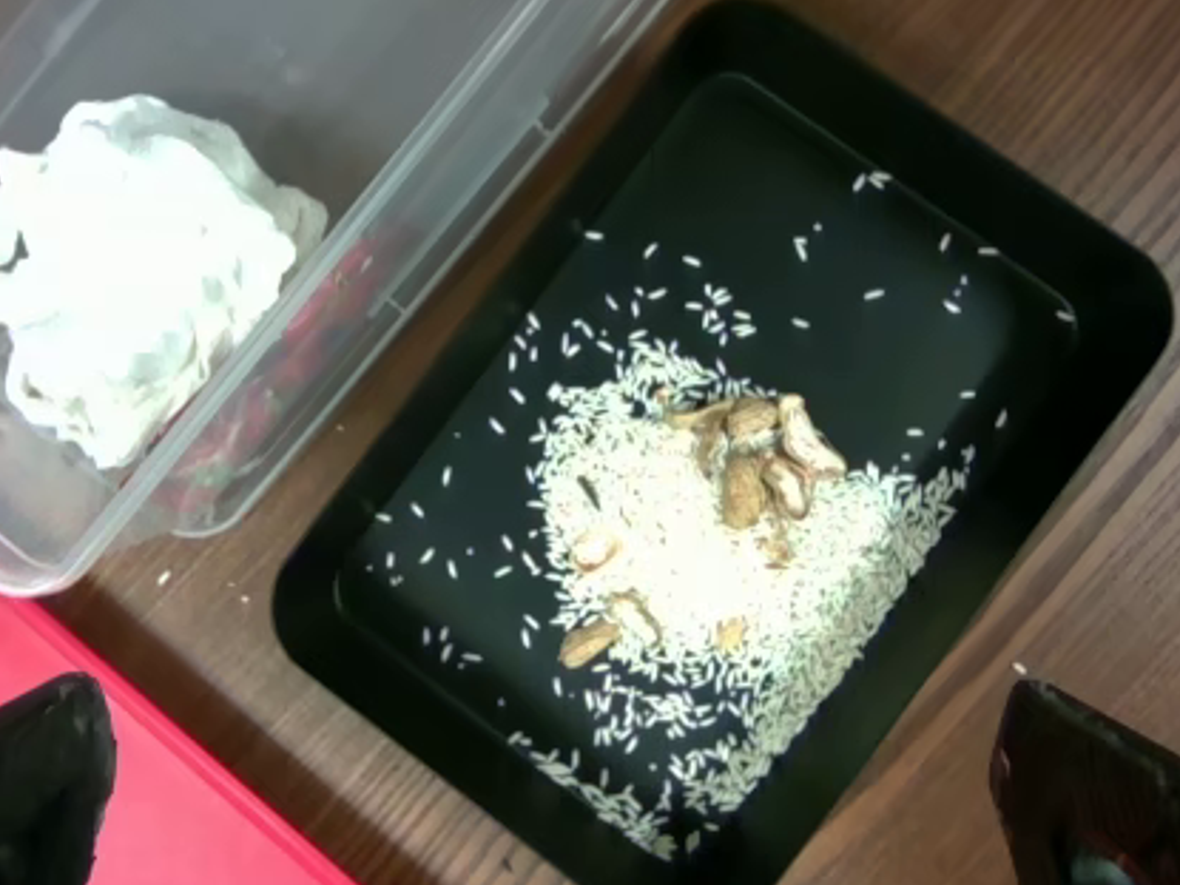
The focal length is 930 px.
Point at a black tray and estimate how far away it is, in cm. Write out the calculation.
Position in the image: (766, 118)
Edge pixels: (473, 799), (968, 138)
Span in the image = √((968 − 473)² + (799 − 138)²) = 826 px
True span ≈ 27.1 cm
Depth = focal length × true span / span in the image = 930 × 27.1 / 826 = 30.5 cm
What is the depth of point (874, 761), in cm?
32.5
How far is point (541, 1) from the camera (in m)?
0.25
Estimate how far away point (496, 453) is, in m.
0.34
